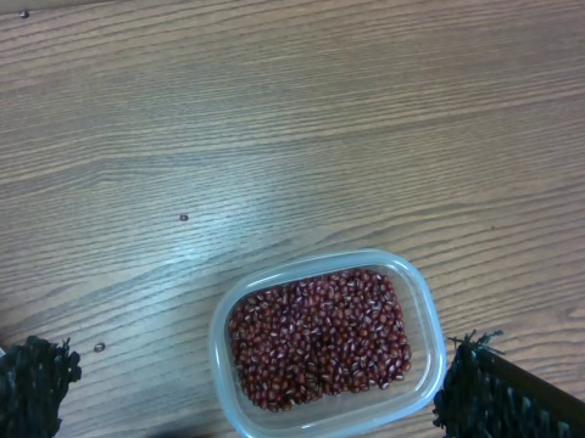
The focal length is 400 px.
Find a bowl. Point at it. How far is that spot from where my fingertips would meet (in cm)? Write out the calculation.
Where the fingertips would meet: at (260, 361), depth ≈ 9.5 cm
Bowl: at (346, 414), depth ≈ 27.2 cm
Ahead = object depth - fingertip depth = 27.2 - 9.5 = 17.7 cm
Right of the fingertips ≈ 5.9 cm
Down from the fingertips ≈ 10.2 cm
Total distance = √(ahead² + right² + down²) = √(17.7² + 5.9² + 10.2²) = 21.3 cm
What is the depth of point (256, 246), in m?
0.34
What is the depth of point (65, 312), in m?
0.32
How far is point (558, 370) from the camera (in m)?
0.35
